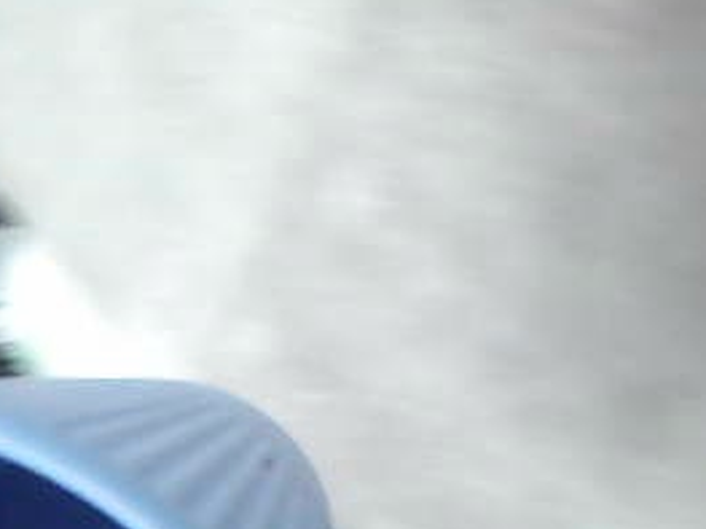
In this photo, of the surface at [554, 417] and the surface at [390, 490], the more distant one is the surface at [390, 490].
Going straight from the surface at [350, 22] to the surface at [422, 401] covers 10 cm.
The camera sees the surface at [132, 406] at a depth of 12 cm.
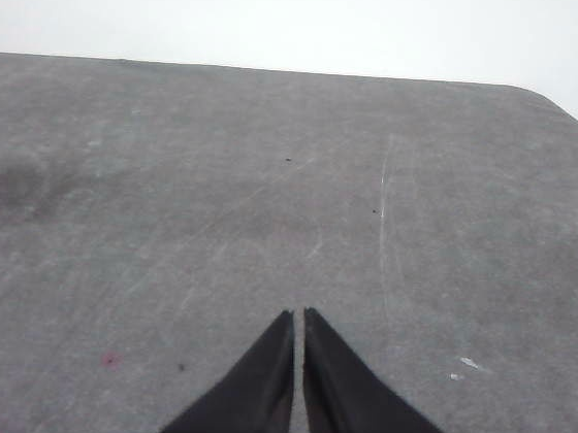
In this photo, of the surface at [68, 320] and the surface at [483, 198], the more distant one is the surface at [483, 198].
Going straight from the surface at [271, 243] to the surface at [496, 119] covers 40 cm.
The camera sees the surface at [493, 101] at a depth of 64 cm.
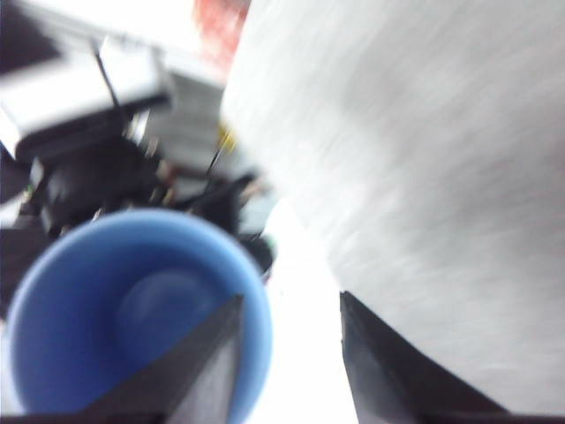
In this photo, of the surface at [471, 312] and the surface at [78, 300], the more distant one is the surface at [471, 312].
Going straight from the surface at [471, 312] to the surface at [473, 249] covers 4 cm.
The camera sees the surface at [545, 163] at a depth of 23 cm.
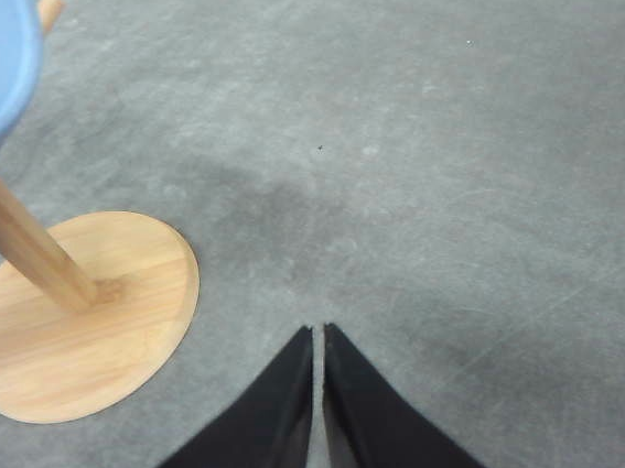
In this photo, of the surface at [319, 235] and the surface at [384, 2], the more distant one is the surface at [384, 2].
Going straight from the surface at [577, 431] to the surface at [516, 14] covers 39 cm.
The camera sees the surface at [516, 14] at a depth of 48 cm.
